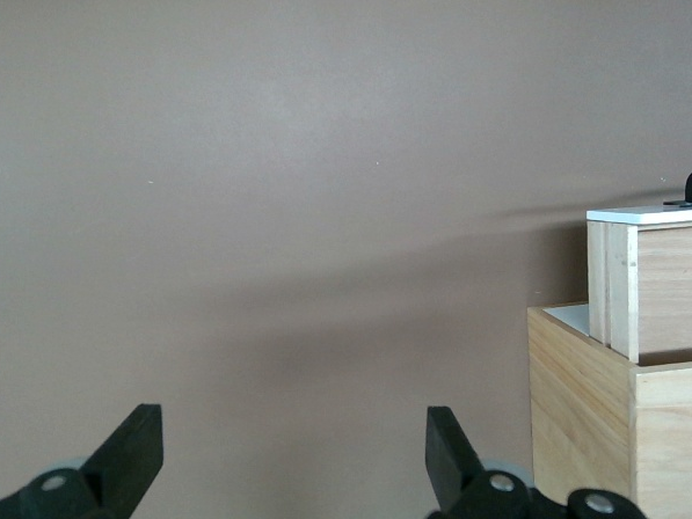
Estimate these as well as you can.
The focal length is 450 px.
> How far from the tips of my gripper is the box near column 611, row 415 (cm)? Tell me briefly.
From the fingertips, the distance to the box near column 611, row 415 comes to 39.0 centimetres.
